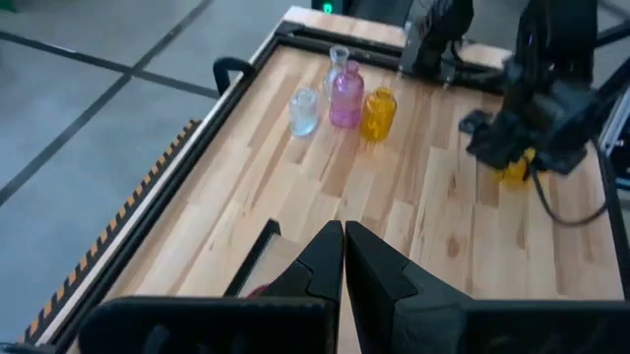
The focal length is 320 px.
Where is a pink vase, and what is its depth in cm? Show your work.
Pixel: (346, 97)
Edge pixels: (343, 127), (351, 61)
Span in pixels = √((351 - 343)² + (127 - 61)²) = 66 px
Actual span ≈ 12.9 cm
Depth = focal length · actual span / span in pixels = 320 · 12.9 / 66 = 62.5 cm
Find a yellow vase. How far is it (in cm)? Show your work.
Pixel: (379, 106)
Edge pixels: (374, 140), (383, 88)
Span in pixels = √((383 - 374)² + (140 - 88)²) = 53 px
Actual span ≈ 10.1 cm
Depth = focal length · actual span / span in pixels = 320 · 10.1 / 53 = 61.0 cm
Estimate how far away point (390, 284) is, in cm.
6.4
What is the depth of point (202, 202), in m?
0.550
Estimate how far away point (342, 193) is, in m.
0.566
